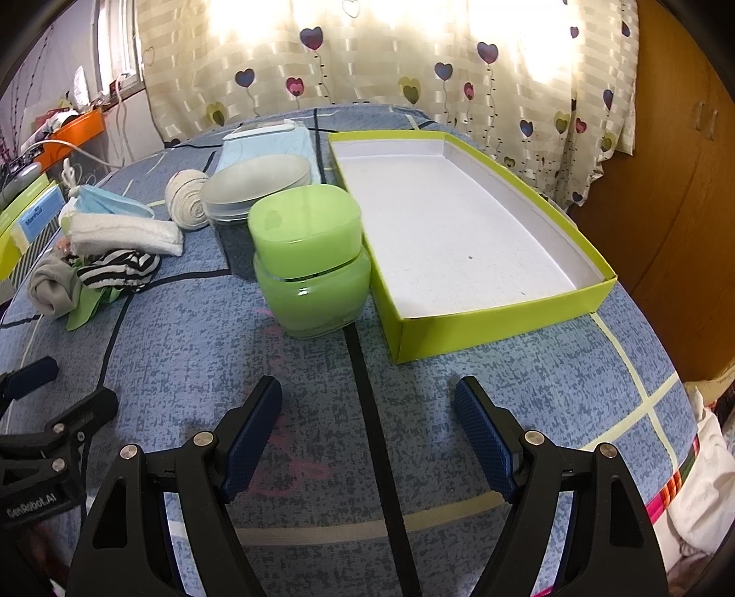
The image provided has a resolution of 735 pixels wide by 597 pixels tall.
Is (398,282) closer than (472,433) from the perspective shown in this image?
No

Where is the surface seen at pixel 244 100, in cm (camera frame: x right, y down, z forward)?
(-26.8, -46.0, 45.8)

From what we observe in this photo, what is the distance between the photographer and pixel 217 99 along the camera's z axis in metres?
0.43

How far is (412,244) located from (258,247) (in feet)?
0.37

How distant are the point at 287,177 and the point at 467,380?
13.4 centimetres

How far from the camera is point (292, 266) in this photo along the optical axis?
10.6 cm

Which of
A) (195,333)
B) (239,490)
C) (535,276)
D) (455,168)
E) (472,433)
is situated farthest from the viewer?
(455,168)

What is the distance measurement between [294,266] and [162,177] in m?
0.40

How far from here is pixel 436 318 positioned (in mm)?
107

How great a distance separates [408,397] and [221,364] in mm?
93

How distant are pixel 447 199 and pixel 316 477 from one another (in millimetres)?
234

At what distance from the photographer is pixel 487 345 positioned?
137mm

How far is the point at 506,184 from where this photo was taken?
0.22 meters

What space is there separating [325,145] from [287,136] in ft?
0.57

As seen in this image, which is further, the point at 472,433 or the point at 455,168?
the point at 455,168

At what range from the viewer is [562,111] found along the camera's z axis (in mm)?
505

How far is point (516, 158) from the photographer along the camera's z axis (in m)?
0.64

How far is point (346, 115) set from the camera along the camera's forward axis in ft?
1.49

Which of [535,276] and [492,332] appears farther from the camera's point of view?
[535,276]

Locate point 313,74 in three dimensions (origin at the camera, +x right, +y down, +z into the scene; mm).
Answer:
(-117, -531, 472)

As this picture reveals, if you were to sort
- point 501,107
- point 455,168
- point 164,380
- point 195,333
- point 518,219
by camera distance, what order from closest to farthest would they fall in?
point 164,380
point 195,333
point 518,219
point 455,168
point 501,107

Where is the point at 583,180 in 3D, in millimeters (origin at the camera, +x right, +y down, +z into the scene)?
(666, -390, 604)

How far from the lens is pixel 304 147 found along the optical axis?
0.643ft
